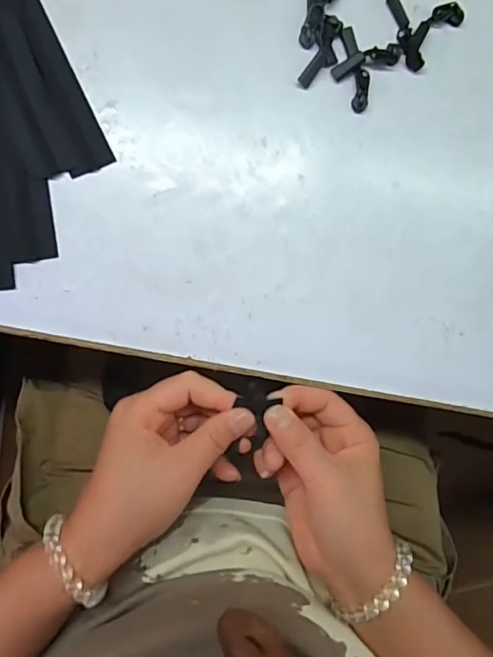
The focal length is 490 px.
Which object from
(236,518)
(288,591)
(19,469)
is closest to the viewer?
(288,591)

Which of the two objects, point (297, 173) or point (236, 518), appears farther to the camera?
point (236, 518)

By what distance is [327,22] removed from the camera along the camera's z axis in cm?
30.7

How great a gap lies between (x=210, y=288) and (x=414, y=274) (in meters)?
0.140

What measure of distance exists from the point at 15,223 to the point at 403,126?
267mm

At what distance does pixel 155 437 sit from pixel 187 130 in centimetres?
19.9

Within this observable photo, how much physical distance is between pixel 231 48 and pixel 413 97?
13.0 cm

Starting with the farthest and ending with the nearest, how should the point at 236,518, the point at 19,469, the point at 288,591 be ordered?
the point at 19,469
the point at 236,518
the point at 288,591

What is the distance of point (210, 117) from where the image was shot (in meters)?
0.316

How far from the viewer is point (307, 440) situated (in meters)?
0.306

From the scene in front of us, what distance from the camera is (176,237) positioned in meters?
0.319

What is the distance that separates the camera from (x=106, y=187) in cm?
31.5

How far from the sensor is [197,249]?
0.320 m

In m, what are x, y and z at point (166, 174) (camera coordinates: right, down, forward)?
(-0.053, -0.102, 0.316)

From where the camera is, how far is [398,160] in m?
0.325

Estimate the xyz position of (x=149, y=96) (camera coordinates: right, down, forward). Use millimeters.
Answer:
(-64, -154, 313)

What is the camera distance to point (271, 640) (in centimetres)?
25.2

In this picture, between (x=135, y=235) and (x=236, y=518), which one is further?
(x=236, y=518)

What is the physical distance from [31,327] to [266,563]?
21.6cm

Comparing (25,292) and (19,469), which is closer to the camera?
(25,292)

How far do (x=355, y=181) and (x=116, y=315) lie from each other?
7.23 inches

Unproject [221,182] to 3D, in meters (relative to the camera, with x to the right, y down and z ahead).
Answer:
(-0.016, -0.097, 0.316)

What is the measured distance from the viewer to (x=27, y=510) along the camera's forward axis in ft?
1.384
